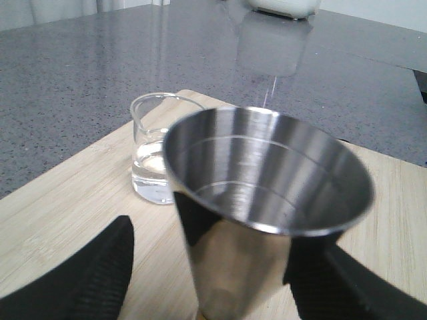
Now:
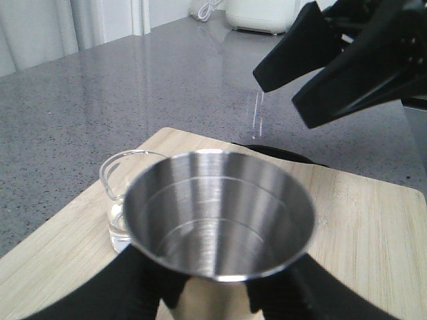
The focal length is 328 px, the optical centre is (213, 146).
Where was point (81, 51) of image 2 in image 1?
[99, 13]
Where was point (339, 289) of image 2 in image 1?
on the gripper
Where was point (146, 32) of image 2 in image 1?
[165, 3]
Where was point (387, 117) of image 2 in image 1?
[406, 106]
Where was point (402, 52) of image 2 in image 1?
out of view
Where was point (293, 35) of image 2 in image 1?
moved
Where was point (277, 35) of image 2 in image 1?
[298, 20]
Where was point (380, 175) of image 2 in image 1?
[399, 157]
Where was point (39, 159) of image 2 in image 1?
[56, 105]
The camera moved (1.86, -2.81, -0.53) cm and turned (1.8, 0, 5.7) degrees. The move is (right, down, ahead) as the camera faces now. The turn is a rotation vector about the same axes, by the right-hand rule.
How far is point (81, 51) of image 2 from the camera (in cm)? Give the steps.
Same point in image 1: (99, 13)
Lens distortion: small
Corrected for the turn = (99, 13) rotated by (-1.8, 0, -5.7) degrees = (88, 37)
Disparity in y = 37 − 51 = -14 px
Pixels from centre = 37 − 146 = -109 px
Depth = (focal length × move down − pixels from centre × move ahead) / disparity = (328 × (-2.81) − (-109) × (-0.53)) / (-14) = (-921.68 − 57.77) / (-14) = -979.45 / (-14) = 70.0 cm
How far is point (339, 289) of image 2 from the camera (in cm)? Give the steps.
Same point in image 1: it moves with the camera, so can't triangulate
Depth ≈ 7.2 cm
